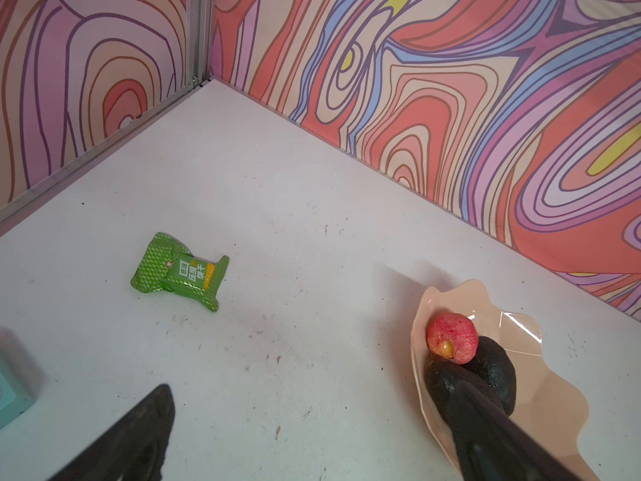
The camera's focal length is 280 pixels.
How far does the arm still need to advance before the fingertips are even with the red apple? 20.4 cm.
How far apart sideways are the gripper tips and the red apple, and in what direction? Probably 18.4 cm to the right.
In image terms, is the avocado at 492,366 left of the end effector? No
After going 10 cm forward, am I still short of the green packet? Yes
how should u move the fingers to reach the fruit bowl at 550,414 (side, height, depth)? 31.8 cm to the right, 26.0 cm down and 16.5 cm forward to get there.
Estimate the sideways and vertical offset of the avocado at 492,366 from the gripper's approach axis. Aligning the claw with the avocado at 492,366 in the end effector's frame takes 23.1 cm to the right and 19.3 cm down.
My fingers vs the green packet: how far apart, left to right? That's 14.3 cm to the left.
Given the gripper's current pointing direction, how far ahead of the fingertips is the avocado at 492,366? The avocado at 492,366: 18.0 cm.
